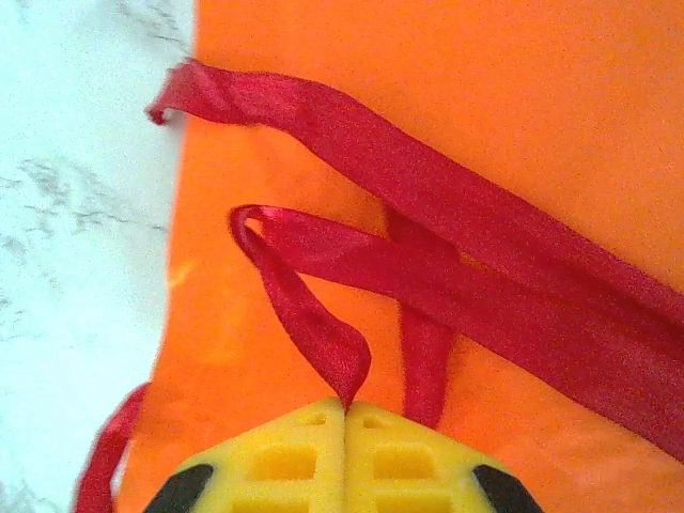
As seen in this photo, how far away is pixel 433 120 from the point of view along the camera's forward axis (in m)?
0.119

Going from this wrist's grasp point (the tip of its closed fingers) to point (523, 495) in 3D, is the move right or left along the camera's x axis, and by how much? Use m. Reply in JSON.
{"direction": "right", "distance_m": 0.024}

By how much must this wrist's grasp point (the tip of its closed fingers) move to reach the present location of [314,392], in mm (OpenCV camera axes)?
(-10, 12, 58)

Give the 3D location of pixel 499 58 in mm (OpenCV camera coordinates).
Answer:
(41, -52, 107)

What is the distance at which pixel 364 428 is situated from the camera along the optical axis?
0.253 feet

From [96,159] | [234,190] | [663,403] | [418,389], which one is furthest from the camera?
[96,159]

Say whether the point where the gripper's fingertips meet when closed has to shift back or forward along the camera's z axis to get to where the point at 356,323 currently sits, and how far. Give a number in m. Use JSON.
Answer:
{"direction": "forward", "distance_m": 0.040}

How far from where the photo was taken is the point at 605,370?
9.7 cm

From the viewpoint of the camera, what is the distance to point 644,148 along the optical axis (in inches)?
3.58

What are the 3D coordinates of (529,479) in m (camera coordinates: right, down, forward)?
(0.048, 0.056, 0.107)

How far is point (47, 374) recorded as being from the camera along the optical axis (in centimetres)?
26.3

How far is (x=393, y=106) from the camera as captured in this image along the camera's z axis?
124 mm

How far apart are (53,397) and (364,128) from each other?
0.264 metres

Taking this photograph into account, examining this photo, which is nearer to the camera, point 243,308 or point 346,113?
point 346,113

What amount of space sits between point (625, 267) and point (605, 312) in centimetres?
1.2

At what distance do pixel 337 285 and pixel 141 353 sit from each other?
14.2 centimetres

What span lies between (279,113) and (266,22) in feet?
0.095

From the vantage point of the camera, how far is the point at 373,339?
0.427 ft

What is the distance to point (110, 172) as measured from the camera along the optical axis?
0.218 m

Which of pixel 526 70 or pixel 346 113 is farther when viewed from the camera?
pixel 346 113

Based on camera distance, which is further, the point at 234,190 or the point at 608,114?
the point at 234,190

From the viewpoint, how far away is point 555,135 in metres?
0.101

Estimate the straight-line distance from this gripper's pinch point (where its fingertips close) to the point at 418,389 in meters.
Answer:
0.037

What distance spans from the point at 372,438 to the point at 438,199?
0.214 feet

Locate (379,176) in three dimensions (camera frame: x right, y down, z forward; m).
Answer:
(0.011, -0.025, 0.125)

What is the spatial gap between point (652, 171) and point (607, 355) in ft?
0.138

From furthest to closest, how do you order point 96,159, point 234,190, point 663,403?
point 96,159 > point 234,190 > point 663,403
